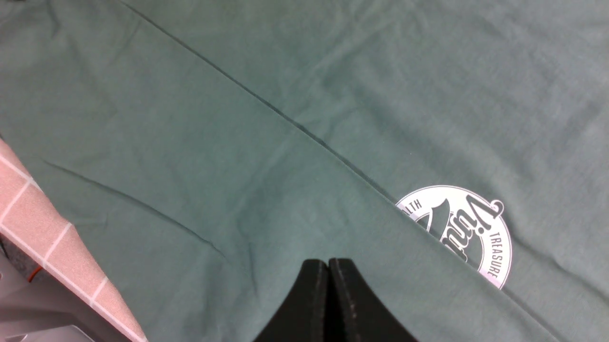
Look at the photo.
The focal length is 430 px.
### The spot at (378, 232) and the spot at (378, 262): distance? [millimeters] A rough figure will do. Spell it out.
Twenty millimetres

### So how far away from us is the round white logo at (466, 228) in this picture? [millimeters] A rough figure will do. Spell it out.
Two hundred eighty-three millimetres

### How far off is the spot at (378, 262) from whoever took this picture? [millimeters] A rough figure will do. Spell it out.
Two hundred eighty-seven millimetres

### Based on this photo, what's the distance between the spot at (254, 212) and the round white logo at (466, 228)? [millimeters] A rough figure will do. Spell it out.
One hundred forty-three millimetres

### Guess how far the spot at (239, 169) is from the lens. [millimeters] A rough figure will do. Spell it out.
Three hundred eight millimetres

### Give an estimate of the distance between the spot at (239, 169) and the spot at (145, 148). [millimeters] A rough figure will do. Spell it out.
Seventy-four millimetres

